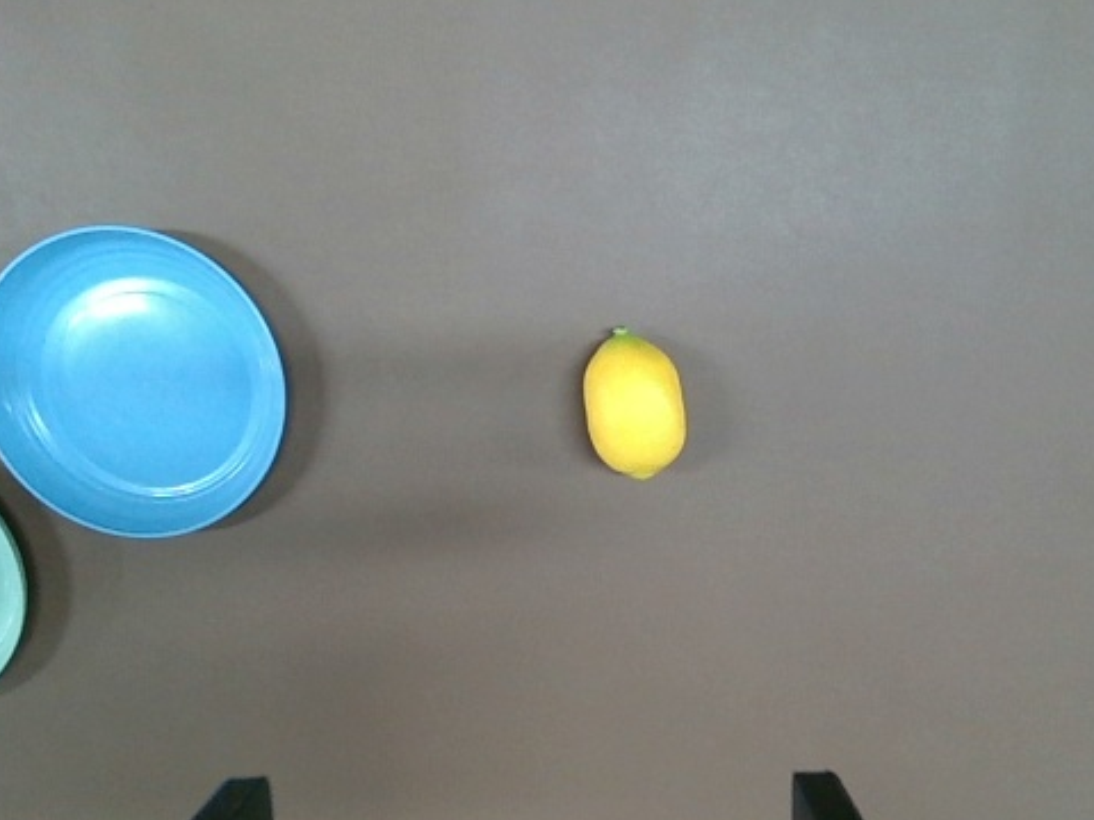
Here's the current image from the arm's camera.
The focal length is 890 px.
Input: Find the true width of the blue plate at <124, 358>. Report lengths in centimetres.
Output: 20.1
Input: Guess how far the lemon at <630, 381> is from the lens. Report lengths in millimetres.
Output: 527
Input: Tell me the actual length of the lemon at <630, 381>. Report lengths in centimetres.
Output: 9.6
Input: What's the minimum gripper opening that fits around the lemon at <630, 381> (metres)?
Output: 0.056
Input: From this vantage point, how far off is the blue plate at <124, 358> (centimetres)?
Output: 56.6
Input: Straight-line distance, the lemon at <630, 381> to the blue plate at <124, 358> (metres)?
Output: 0.328
